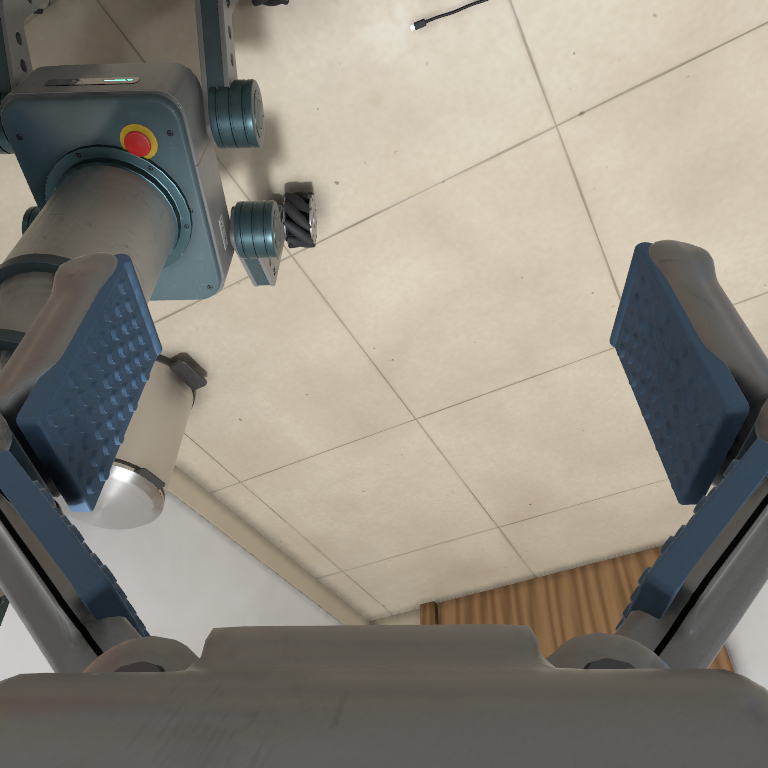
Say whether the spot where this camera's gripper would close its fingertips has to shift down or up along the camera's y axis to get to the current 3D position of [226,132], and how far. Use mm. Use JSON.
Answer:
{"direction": "up", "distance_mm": 326}

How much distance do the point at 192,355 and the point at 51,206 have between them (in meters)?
0.877

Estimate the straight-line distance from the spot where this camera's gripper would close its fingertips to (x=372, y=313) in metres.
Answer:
1.430

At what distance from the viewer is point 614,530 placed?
2.195 metres

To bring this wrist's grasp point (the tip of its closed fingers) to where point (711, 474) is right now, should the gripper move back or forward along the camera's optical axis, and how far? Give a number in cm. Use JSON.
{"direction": "back", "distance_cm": 3.1}

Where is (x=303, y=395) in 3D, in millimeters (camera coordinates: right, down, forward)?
(-214, 31, 1753)

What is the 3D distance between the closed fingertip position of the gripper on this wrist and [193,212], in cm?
86.5

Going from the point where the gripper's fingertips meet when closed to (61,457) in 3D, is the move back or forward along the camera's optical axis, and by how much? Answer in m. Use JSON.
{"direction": "back", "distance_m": 0.032}

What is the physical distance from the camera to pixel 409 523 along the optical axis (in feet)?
7.127

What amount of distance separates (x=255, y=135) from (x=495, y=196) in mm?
594

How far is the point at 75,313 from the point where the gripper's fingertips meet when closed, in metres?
0.057

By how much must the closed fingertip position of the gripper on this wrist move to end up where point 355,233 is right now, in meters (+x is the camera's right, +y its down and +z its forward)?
(-0.060, -0.303, 1.271)

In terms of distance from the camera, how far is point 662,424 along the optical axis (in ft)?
0.376

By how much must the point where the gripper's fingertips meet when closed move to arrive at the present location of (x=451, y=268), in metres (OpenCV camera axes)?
(0.150, -0.239, 1.332)

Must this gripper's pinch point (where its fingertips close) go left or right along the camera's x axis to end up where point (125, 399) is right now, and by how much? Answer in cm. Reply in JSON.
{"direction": "left", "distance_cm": 4.9}

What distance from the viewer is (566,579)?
2.342m

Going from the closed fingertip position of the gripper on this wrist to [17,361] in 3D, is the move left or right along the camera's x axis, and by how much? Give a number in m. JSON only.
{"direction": "left", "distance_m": 0.058}

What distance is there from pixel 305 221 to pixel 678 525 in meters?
1.635

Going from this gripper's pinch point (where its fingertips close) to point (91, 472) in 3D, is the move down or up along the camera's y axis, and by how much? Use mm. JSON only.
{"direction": "down", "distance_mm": 33}

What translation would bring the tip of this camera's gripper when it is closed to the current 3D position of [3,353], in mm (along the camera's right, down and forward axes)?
(-361, -11, 491)
